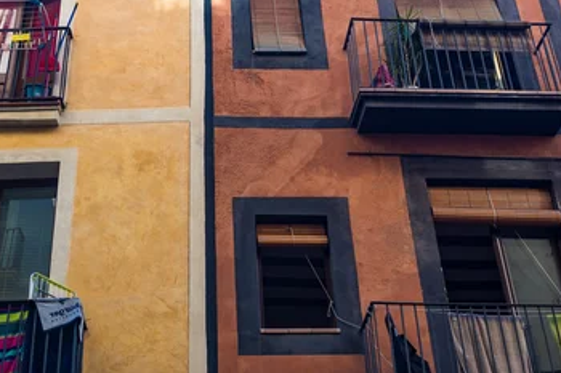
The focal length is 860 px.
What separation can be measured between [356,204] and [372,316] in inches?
60.8

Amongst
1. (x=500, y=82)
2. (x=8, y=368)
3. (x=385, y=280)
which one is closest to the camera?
(x=8, y=368)

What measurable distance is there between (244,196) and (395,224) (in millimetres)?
1785

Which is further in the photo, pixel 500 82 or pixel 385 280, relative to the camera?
pixel 500 82

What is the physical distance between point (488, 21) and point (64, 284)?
21.0 ft

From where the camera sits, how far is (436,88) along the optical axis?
10790 mm

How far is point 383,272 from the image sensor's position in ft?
32.3

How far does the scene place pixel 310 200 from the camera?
33.7 ft

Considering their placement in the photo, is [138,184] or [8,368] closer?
[8,368]

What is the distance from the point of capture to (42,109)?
10.5 m

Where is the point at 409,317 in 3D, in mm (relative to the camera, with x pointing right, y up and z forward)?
(1389, -1422, 9511)

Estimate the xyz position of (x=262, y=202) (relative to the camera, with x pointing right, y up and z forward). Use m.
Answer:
(-0.22, -0.19, 10.18)

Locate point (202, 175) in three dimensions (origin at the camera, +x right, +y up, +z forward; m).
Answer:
(-0.93, 0.13, 10.26)

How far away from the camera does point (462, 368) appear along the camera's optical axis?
356 inches

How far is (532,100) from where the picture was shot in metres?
10.7

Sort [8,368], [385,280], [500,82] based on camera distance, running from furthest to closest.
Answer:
[500,82], [385,280], [8,368]

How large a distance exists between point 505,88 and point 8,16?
6.91 m

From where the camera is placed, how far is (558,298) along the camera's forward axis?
10.1 m

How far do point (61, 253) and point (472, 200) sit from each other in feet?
16.1

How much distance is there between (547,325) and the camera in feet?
30.9

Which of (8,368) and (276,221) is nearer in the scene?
(8,368)

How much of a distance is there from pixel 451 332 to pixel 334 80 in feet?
12.3

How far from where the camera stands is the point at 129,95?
10.9 metres
